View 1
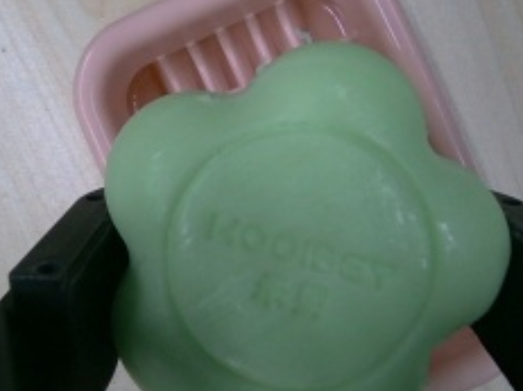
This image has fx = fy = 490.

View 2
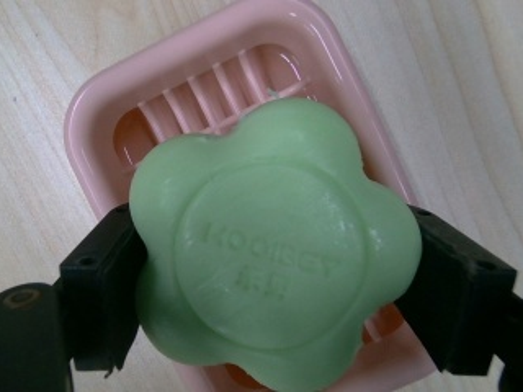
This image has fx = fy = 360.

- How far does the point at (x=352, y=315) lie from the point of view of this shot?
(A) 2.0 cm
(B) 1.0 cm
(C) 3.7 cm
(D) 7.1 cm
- (D)
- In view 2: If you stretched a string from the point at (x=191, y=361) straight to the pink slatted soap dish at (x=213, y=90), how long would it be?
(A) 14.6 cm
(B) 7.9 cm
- (B)
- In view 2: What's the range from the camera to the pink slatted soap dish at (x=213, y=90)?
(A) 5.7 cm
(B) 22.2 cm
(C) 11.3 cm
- (C)
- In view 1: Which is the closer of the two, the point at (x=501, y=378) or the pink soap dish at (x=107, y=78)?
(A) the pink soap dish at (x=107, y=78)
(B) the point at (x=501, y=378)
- (A)
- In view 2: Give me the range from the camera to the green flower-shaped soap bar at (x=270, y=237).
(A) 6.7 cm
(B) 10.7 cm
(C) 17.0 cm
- (A)
